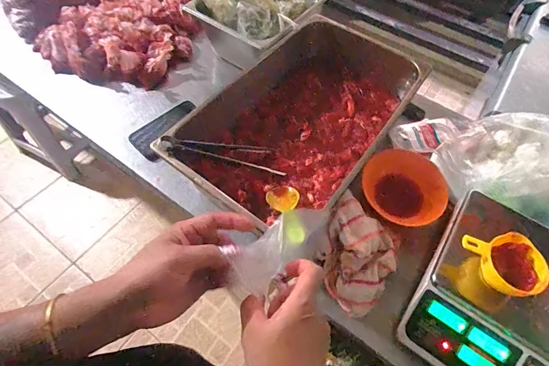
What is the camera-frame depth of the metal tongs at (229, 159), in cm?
63.3
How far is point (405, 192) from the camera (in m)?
0.671
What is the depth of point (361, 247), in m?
0.533
